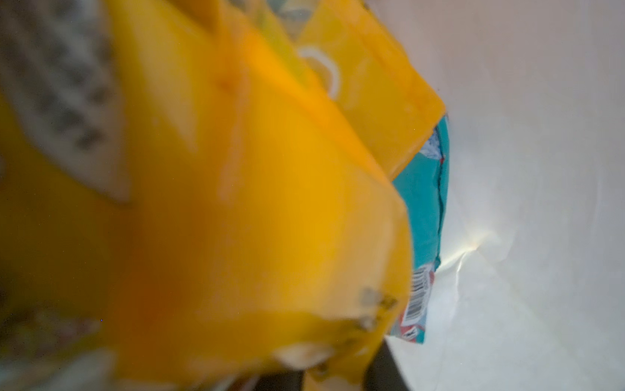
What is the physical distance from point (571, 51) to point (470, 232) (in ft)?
0.37

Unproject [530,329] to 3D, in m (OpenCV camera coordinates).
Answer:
(0.109, 0.062, 0.123)

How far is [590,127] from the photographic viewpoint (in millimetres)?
79

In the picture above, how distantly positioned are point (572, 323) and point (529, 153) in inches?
2.86

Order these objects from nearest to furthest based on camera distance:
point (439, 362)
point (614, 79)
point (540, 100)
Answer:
1. point (614, 79)
2. point (540, 100)
3. point (439, 362)

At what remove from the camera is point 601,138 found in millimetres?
78

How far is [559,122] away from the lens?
0.289 feet

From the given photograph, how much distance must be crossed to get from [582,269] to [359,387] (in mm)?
111

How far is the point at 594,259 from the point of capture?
99mm

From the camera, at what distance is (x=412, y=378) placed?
0.15 m

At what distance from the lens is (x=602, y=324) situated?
0.324 ft

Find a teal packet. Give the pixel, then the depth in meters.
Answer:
(425,201), 0.129 meters

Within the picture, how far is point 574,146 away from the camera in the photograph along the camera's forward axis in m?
0.09

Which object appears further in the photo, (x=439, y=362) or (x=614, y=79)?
(x=439, y=362)

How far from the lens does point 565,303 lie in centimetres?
11.2

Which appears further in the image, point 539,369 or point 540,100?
point 539,369

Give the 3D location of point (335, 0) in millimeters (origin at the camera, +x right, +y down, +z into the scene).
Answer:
(7, -52, 68)

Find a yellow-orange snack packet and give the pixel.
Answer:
[255, 193]

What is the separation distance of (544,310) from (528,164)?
0.07 m
